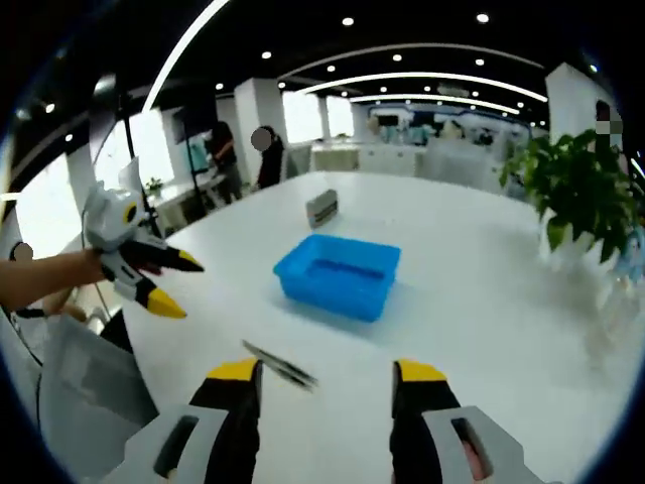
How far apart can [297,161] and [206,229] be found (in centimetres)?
137.5

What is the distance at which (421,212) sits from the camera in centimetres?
56.9

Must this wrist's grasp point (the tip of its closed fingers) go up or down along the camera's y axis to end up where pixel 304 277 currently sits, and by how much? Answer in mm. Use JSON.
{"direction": "up", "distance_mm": 34}

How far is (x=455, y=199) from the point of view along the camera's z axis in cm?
65.6

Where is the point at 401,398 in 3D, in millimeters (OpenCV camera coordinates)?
(29, 54, 65)

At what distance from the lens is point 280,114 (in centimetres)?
364.1

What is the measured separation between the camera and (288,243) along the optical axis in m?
0.491

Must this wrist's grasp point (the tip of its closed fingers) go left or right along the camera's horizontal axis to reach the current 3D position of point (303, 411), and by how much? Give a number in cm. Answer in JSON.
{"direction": "left", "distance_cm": 2.7}

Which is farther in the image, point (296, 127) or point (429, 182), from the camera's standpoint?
point (296, 127)

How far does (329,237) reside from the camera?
0.381m

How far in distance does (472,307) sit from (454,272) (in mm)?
86

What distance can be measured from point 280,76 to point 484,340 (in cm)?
494.2

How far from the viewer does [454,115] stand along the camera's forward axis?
380.0 cm

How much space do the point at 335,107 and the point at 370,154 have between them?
13.576ft

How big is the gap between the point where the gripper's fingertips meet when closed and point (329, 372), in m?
0.121

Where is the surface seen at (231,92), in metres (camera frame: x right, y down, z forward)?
(-2.020, -3.562, 3.234)

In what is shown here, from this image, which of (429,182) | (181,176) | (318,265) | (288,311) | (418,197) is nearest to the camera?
(288,311)

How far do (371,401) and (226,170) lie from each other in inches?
105.68

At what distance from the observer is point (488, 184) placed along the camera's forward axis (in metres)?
1.368

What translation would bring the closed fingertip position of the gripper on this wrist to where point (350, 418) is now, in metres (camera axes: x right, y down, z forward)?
(0.022, 0.103, 0.047)

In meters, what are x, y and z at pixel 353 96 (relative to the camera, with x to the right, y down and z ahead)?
(0.850, -4.894, 5.085)

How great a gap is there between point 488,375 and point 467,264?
0.234 metres

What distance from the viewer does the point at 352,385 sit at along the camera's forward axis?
8.08 inches

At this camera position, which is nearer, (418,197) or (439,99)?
(418,197)

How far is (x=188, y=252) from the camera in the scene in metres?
0.525

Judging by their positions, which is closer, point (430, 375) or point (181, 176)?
point (430, 375)

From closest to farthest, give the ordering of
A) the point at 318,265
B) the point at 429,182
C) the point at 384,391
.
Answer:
the point at 384,391, the point at 318,265, the point at 429,182
